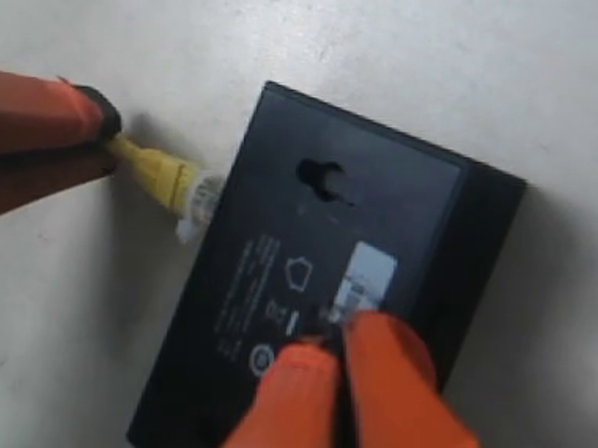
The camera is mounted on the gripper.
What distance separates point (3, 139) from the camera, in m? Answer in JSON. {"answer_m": 0.176}
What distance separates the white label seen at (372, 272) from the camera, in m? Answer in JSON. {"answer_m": 0.130}
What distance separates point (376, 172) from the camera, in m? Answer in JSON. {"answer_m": 0.132}
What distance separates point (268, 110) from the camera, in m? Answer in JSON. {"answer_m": 0.150}
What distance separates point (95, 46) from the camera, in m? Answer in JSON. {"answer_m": 0.243}
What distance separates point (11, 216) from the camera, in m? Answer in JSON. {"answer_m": 0.254}
